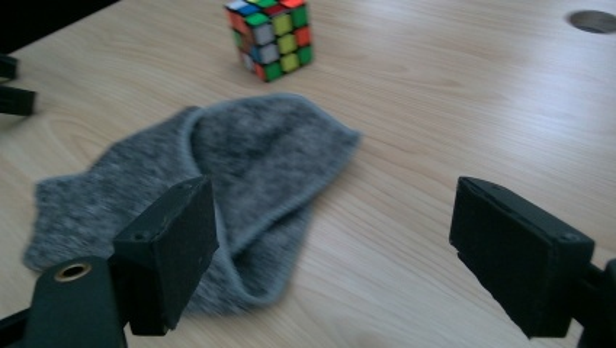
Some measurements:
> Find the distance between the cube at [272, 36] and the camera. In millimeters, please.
In this image, the depth of the cube at [272, 36] is roughly 272 mm.
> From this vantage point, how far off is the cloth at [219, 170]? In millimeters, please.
The cloth at [219, 170] sits 212 mm from the camera.
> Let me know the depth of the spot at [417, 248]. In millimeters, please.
Measured from the camera, the spot at [417, 248] is 186 mm away.
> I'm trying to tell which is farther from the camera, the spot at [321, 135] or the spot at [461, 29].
Between the spot at [461, 29] and the spot at [321, 135], the one that lies farther from the camera is the spot at [461, 29].
